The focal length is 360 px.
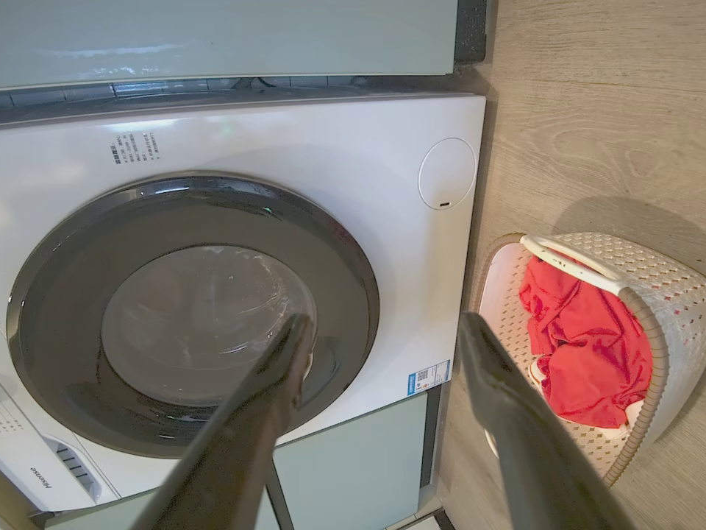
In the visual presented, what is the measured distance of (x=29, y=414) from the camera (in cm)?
52.7

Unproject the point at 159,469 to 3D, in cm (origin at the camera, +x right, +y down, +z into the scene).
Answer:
(-33.3, 35.3, 64.3)

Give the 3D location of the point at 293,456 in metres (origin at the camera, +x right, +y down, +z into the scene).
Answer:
(-0.121, 0.392, 0.752)

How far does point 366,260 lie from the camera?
21.56 inches

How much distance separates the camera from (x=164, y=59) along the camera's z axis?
40.8 centimetres

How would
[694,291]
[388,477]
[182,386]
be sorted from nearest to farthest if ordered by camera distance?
1. [694,291]
2. [182,386]
3. [388,477]

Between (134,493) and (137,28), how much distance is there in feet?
2.382

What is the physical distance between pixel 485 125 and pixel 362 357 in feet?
1.488

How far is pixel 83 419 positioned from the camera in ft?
1.720

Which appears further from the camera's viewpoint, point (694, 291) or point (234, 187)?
point (234, 187)

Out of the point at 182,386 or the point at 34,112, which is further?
the point at 182,386

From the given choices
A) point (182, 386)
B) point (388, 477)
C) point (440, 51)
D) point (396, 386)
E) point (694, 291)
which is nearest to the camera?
point (694, 291)

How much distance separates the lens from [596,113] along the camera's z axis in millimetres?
404

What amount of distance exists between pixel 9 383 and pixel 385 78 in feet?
2.194

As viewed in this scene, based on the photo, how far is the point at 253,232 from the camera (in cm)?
48.4

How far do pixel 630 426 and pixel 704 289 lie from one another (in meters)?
0.176

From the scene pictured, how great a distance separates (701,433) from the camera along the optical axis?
0.347 m

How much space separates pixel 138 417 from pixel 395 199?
0.512m

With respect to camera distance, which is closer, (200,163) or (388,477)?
(200,163)

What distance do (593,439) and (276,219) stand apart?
19.10 inches

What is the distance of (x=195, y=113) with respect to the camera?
0.429m

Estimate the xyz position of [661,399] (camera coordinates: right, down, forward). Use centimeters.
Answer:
(24.8, 10.9, 26.8)

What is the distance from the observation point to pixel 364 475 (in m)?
0.878
